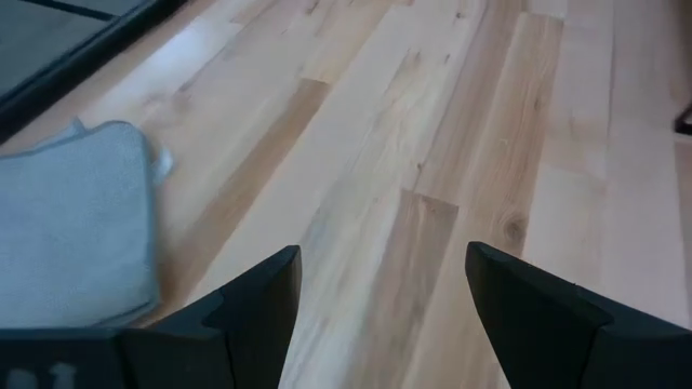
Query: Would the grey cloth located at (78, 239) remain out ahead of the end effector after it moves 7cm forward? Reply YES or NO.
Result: YES
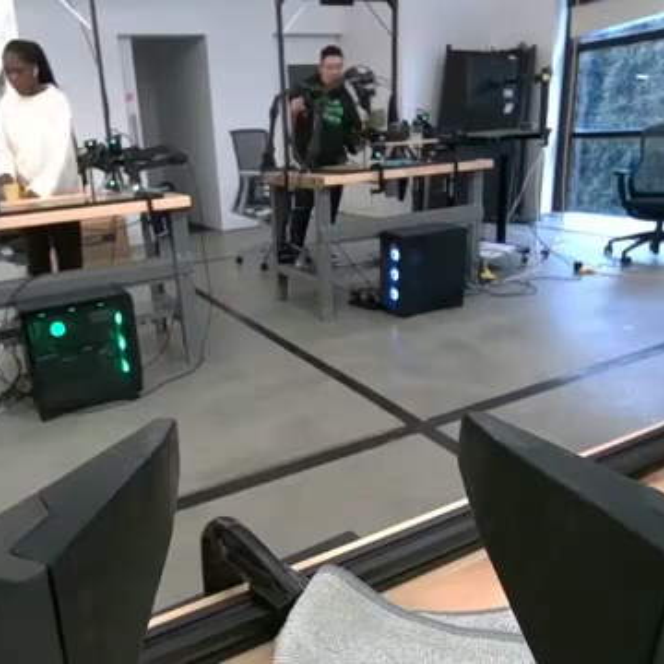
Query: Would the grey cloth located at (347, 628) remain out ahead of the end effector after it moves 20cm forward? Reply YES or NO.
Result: NO
